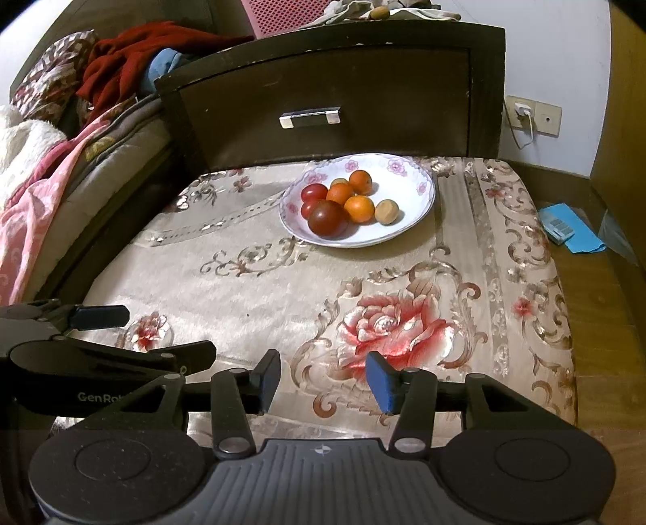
- the large dark tomato width estimate: 1.6 in
- the flower-patterned cloth depth: 10.6 in
- the blue packet range from camera: 24.2 in
- sensor-to-white floral bowl distance: 12.7 in
